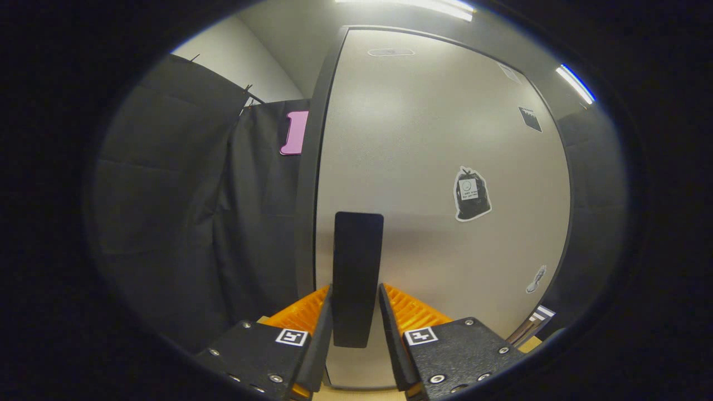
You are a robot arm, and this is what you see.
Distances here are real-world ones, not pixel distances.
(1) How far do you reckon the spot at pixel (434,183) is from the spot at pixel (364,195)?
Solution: Roughly 6.1 cm.
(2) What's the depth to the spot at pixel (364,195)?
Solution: Roughly 14.4 cm.
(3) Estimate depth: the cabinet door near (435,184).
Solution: Roughly 14.4 cm.
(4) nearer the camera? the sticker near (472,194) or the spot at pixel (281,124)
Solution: The sticker near (472,194).
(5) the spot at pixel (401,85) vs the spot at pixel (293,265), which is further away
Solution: The spot at pixel (293,265).
